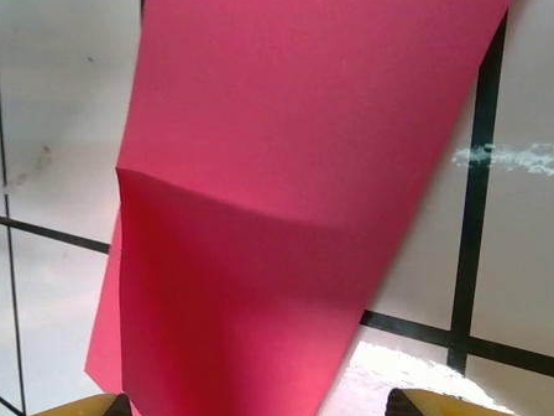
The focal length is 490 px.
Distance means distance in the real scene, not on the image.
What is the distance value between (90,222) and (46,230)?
0.03 m

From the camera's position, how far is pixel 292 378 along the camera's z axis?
0.13 metres

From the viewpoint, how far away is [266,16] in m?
0.12

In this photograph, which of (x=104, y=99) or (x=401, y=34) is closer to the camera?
(x=401, y=34)

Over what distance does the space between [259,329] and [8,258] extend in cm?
15.2

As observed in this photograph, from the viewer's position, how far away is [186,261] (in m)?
0.14

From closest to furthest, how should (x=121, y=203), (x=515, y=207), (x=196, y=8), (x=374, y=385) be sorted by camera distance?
(x=515, y=207)
(x=374, y=385)
(x=196, y=8)
(x=121, y=203)

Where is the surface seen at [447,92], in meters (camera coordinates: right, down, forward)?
(0.034, -0.023, 0.100)

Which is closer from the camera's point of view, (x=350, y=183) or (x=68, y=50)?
(x=350, y=183)

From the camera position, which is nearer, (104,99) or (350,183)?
(350,183)

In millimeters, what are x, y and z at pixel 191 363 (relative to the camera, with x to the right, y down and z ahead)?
(-27, 48, 147)

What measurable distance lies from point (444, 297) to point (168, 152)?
3.49 inches

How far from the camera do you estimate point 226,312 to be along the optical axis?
0.455 ft

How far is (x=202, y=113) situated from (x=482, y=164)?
3.00 inches

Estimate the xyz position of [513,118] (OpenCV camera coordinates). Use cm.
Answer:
(4.4, -1.7, 9.4)

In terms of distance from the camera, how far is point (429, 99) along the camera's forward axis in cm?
10.3

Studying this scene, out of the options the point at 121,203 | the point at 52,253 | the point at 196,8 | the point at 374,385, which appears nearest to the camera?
the point at 374,385

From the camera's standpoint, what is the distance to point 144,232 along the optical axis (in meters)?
0.15

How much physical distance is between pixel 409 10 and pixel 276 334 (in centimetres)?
8.4

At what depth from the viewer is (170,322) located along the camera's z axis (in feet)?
0.49

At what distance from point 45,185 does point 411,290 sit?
0.504ft

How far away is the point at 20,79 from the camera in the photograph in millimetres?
197

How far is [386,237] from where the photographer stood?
4.36 inches
